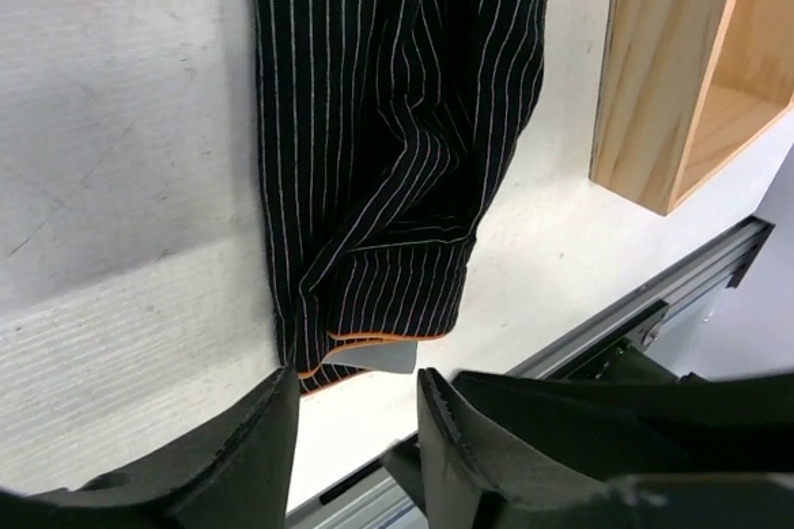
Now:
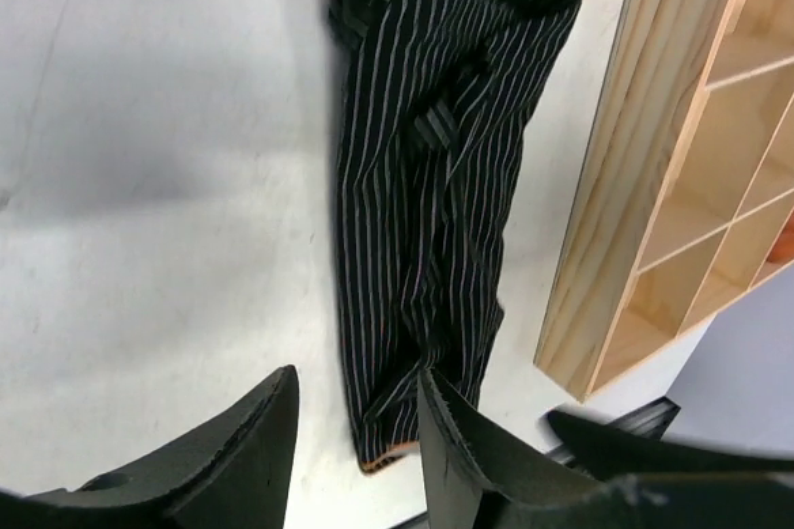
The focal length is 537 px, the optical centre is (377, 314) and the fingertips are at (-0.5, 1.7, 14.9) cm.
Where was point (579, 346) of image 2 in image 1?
[654, 131]
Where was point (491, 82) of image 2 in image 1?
out of view
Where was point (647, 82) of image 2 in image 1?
out of view
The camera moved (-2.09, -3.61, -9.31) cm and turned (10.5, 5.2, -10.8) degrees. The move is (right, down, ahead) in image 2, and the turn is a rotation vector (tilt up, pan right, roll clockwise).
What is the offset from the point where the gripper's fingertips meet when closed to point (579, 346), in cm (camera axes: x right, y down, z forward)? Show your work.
Same point in image 1: (654, 131)
Lens distortion: small
Corrected for the turn = (654, 131) rotated by (-10.5, -5.2, 10.8) degrees = (605, 286)
Parallax in y = 286 − 346 = -60 px
Pixels from centre = 286 − 314 = -28 px
Depth = (focal length × move down − pixels from centre × move ahead) ÷ parallax = (537 × (-3.61) − (-28) × (-9.31)) ÷ (-60) = (-1938.57 − 260.68) ÷ (-60) = -2199.25 ÷ (-60) = 36.7 cm
Right of the camera = (x − centre x) × depth ÷ focal length = (579 − 377) × 36.7 ÷ 537 = 13.8 cm
Down from the camera = (y − centre y) × depth ÷ focal length = (346 − 314) × 36.7 ÷ 537 = 2.2 cm
From the fingertips = (right, down, depth) − fingertips = (13.8, 2.2, 36.7) − (-0.5, 1.7, 14.9) = (14.3, 0.5, 21.8) cm
Would the fingertips close on that exact spot? no
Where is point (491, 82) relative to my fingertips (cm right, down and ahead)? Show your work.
Same point in image 1: out of view, so can't triangulate
Depth ≈ 20.5 cm
Right of the camera ≈ 4.4 cm
Down from the camera ≈ -9.0 cm
From the fingertips = (right, down, depth) − fingertips = (4.4, -9.0, 20.5) − (-0.5, 1.7, 14.9) = (4.9, -10.7, 5.6) cm
Would the fingertips close on that exact spot? no
